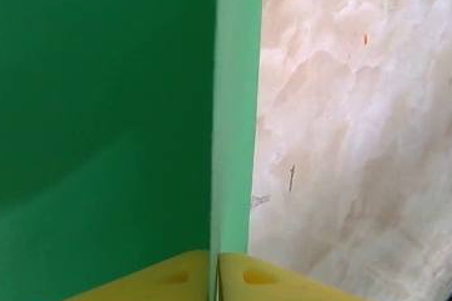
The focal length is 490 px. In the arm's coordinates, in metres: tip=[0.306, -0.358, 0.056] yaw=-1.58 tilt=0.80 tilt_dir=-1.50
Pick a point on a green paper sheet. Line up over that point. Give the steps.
Green paper sheet: at (20, 0)
Spot straight below the gripper: (107, 195)
Gap right in the picture ≈ -0.014 m
Gap up in the picture ≈ 0.049 m
Picture right, in the arm's axes = (cos(yaw), sin(yaw)) = (cos(-1.58), sin(-1.58)) = (-0.009, -1.000)
Picture up, in the arm's axes = (-sin(yaw), cos(yaw)) = (1.000, -0.009)
Move = gap right × picture right + gap up × picture up = -0.014 × (-0.009, -1.000) + 0.049 × (1.000, -0.009) = (0.049, 0.014) m
Target = tip + move = (0.306, -0.358) + (0.049, 0.014) = (0.355, -0.344) m
Distance to move = √(0.049² + 0.014²) = 0.051 m
Lined up before moving (within 0.02 m)? 0.051 ≥ 0.02, so no
